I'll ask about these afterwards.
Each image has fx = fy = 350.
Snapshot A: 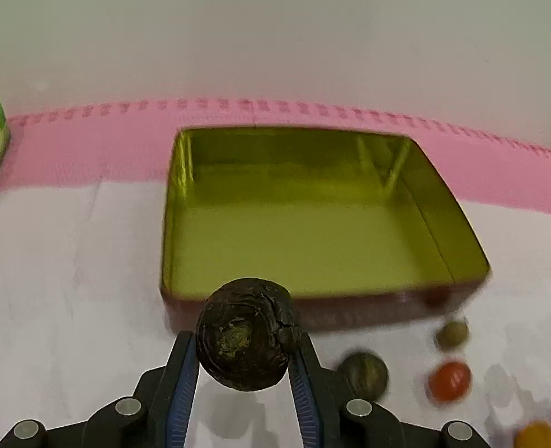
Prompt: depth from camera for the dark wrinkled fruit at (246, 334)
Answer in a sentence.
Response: The z-distance from the camera to the dark wrinkled fruit at (246, 334) is 105 millimeters.

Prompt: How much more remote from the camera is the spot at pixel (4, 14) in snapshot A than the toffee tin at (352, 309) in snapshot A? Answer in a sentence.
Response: Along the depth axis, the spot at pixel (4, 14) in snapshot A lies beyond the toffee tin at (352, 309) in snapshot A by 62 millimeters.

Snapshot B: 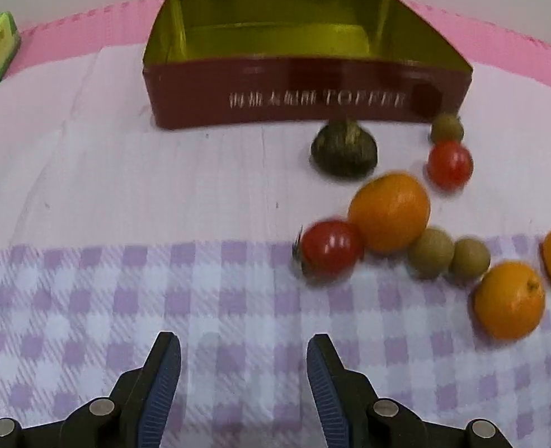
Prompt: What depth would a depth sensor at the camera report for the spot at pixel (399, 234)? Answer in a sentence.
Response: The spot at pixel (399, 234) appears at a camera distance of 152 millimeters.

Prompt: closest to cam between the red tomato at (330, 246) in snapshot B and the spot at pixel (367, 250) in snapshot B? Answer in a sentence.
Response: Of the red tomato at (330, 246) in snapshot B and the spot at pixel (367, 250) in snapshot B, nearest the camera position is the red tomato at (330, 246) in snapshot B.

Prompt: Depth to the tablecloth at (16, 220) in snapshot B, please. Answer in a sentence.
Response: From the lens, the tablecloth at (16, 220) in snapshot B is about 175 millimeters away.

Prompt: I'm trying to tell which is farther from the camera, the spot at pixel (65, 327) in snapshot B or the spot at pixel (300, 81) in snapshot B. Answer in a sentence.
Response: Of the spot at pixel (65, 327) in snapshot B and the spot at pixel (300, 81) in snapshot B, the one sitting further away is the spot at pixel (300, 81) in snapshot B.

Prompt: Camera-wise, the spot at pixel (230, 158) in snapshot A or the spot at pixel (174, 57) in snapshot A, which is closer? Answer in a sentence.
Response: In the depth comparison of the spot at pixel (230, 158) in snapshot A and the spot at pixel (174, 57) in snapshot A, the closer one is the spot at pixel (230, 158) in snapshot A.

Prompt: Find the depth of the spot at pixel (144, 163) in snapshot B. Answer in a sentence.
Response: The distance between the camera and the spot at pixel (144, 163) in snapshot B comes out to 204 millimeters.

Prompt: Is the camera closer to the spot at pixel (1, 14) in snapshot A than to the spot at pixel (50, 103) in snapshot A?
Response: Yes.

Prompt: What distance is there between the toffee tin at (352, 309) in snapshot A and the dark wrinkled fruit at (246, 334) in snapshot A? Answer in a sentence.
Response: The estimated distance from the dark wrinkled fruit at (246, 334) in snapshot A to the toffee tin at (352, 309) in snapshot A is 122 millimeters.

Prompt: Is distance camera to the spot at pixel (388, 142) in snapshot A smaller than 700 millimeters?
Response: Yes.

